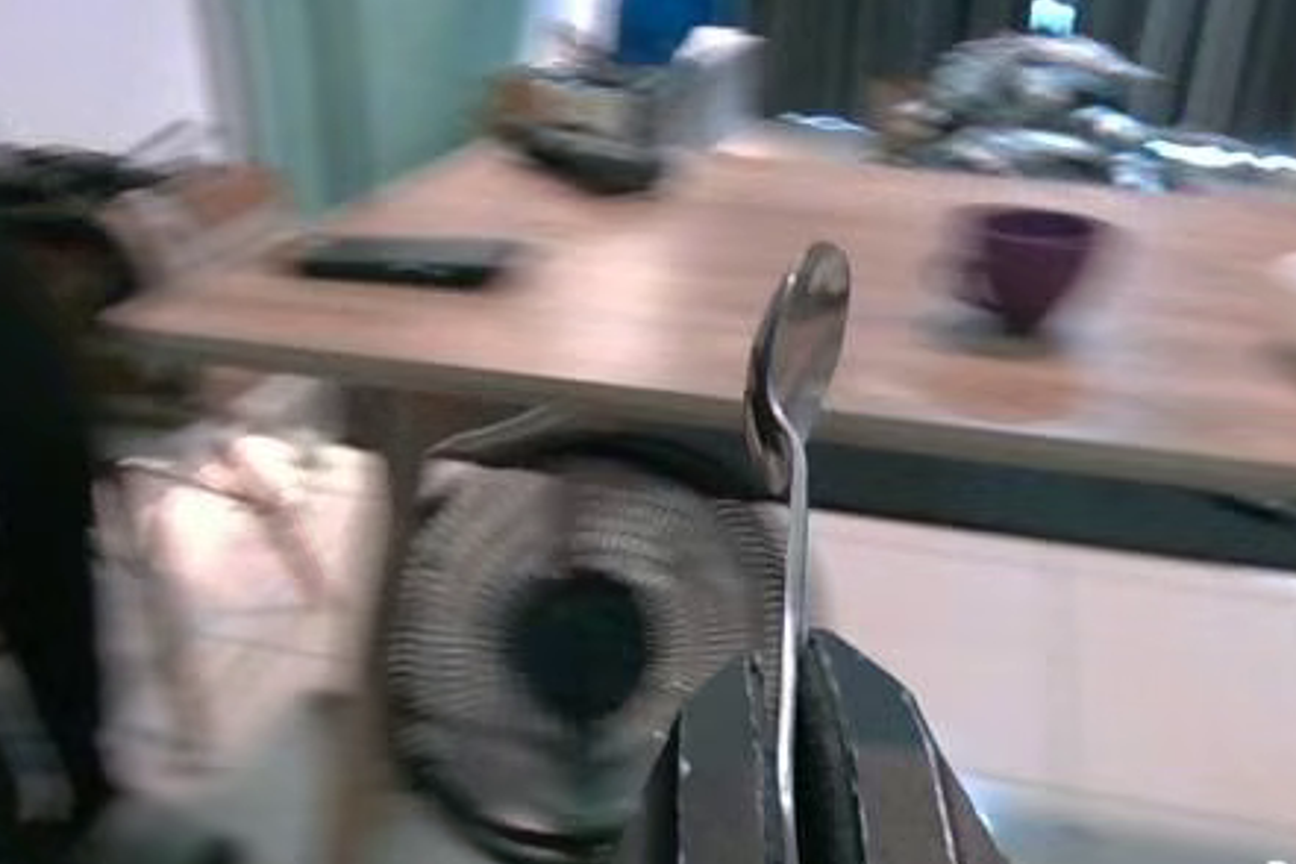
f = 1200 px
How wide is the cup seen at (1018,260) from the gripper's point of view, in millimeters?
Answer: About 83 millimeters.
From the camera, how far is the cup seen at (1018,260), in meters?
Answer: I'd say 0.743 meters.
